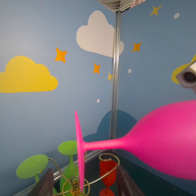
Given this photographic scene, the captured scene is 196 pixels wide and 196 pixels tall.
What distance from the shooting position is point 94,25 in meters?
0.66

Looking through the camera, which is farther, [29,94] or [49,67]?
[49,67]

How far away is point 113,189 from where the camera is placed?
55.3 centimetres

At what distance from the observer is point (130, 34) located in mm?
751

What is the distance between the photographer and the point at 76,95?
609 millimetres

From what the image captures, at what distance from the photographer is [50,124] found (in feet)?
1.66

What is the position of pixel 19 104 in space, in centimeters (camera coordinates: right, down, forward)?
(-31.4, 2.2, 40.1)

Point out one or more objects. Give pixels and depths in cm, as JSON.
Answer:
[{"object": "gold hub", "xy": [75, 186], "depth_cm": 19.8}]

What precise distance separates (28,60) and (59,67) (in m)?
0.13

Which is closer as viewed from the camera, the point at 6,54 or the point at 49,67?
the point at 6,54

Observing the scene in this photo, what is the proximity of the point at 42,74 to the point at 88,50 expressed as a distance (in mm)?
296

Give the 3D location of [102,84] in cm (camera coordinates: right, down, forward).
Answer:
(1.9, -7.5, 76.0)

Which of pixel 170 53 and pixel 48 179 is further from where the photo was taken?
pixel 170 53

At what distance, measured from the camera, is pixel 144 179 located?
63.9 centimetres

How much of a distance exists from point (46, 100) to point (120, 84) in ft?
1.74

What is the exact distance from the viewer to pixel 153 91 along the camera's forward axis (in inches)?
27.56

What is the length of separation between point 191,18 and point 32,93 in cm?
75.5

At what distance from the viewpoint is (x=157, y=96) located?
27.01 inches
